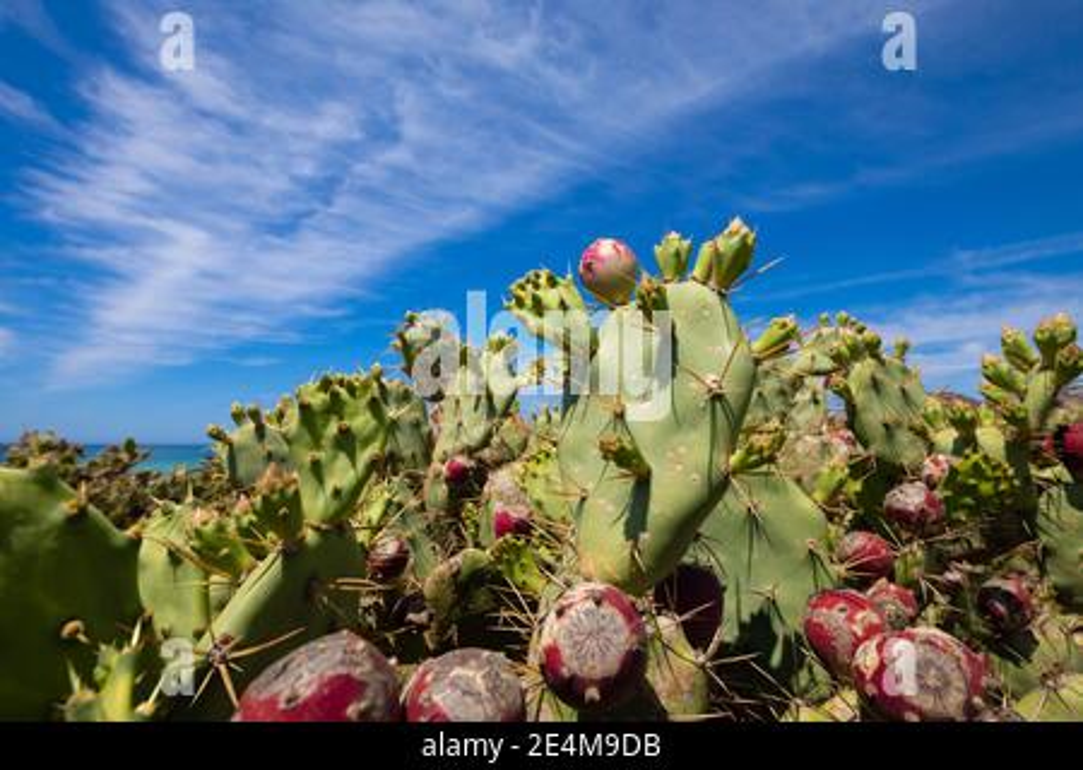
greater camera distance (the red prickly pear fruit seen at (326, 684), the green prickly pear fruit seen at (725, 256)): green prickly pear fruit
